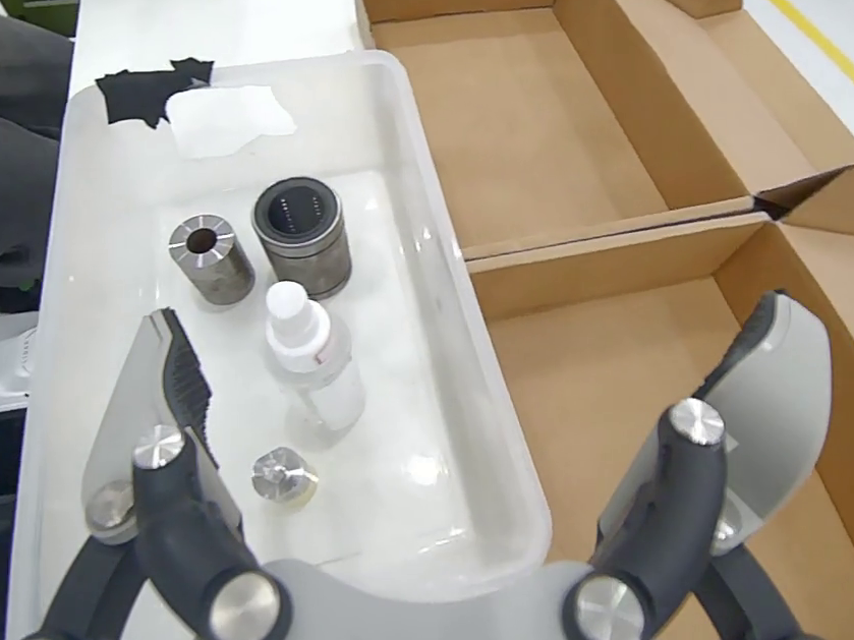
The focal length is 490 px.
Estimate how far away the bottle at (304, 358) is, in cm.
21.4
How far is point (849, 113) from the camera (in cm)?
148.3
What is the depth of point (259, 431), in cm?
28.9
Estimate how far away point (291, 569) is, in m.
0.06
